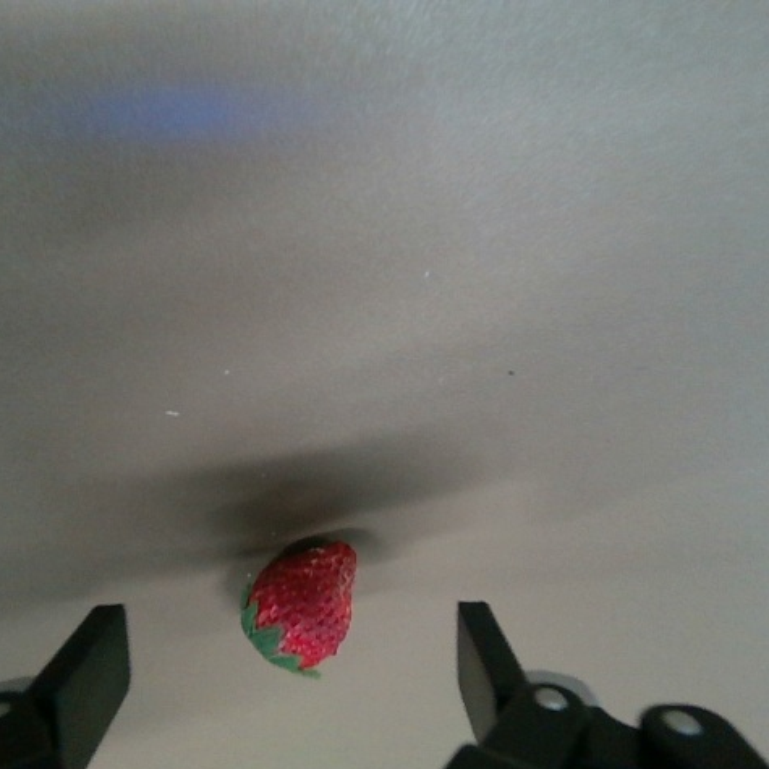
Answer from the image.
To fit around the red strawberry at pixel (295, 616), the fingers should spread 0.029 meters.
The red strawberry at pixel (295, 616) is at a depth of 0.168 meters.
